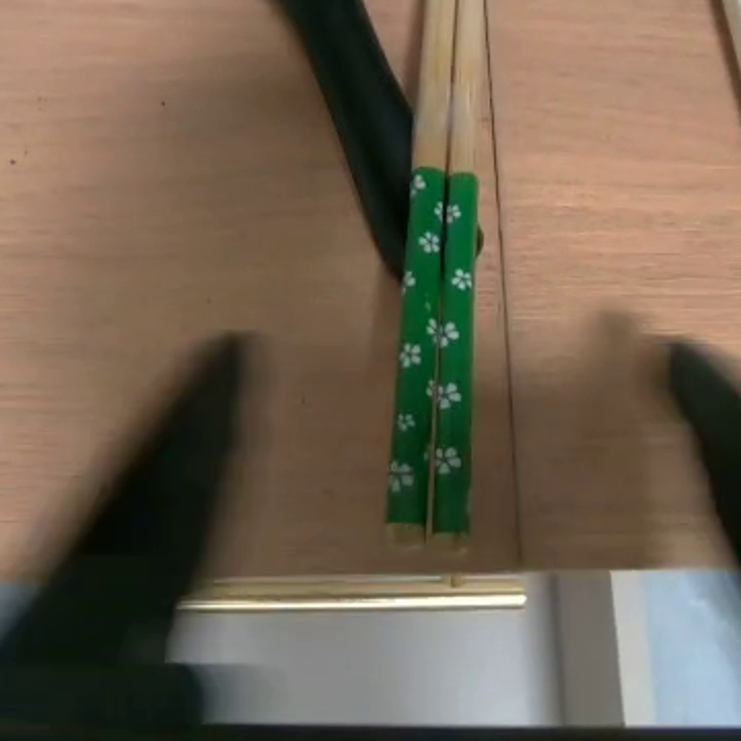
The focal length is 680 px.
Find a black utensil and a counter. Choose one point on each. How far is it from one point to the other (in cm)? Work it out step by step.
Black utensil: at (350, 124), depth: about 16.0 cm
Counter: at (62, 412), depth: about 14.5 cm
Gap in the image plane: about 9.1 cm
Depth gap = 16.0 - 14.5 = 1.5 cm
Distance = sqrt(gap in the image plane^2 + depth gap^2) = sqrt(9.1^2 + 1.5^2) = 9.2 cm
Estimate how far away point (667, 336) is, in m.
0.16
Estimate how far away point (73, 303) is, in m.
0.15
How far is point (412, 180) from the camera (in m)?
0.15
